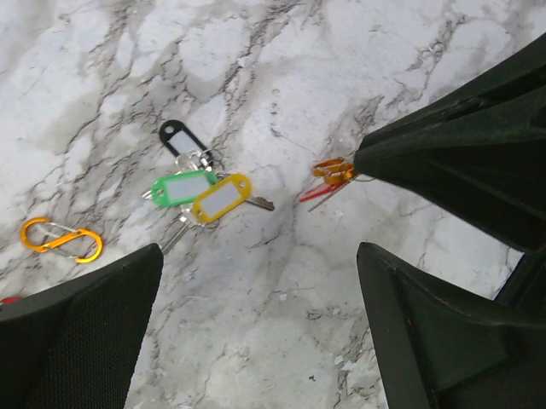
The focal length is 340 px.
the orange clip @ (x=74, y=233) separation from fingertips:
15 centimetres
